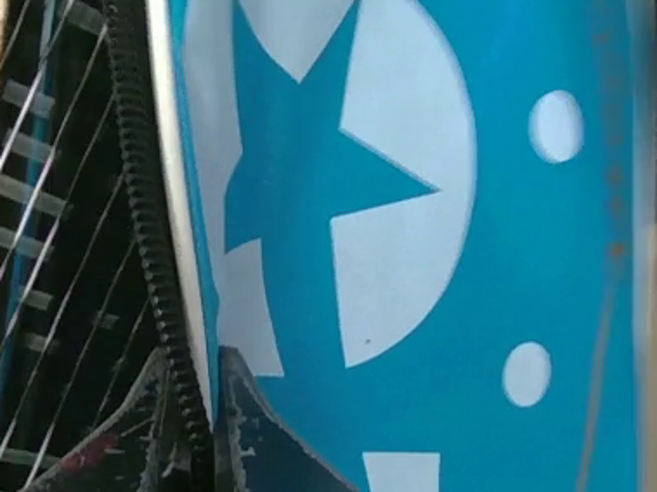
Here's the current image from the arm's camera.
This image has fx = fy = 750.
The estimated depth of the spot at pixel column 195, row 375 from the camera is 11.4 centimeters.
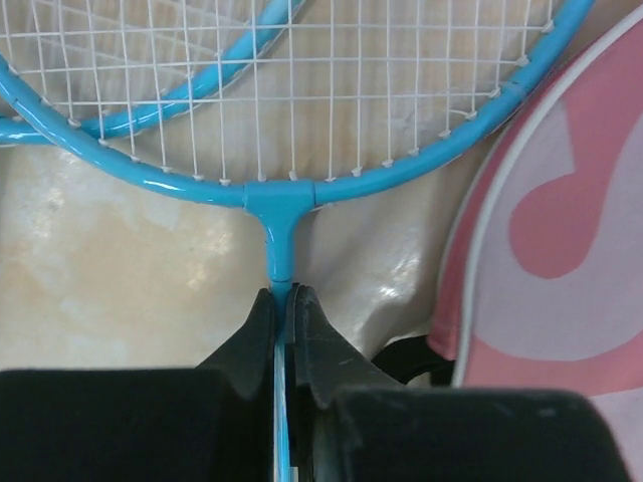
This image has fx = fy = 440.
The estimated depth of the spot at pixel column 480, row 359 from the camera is 13.2 centimeters.
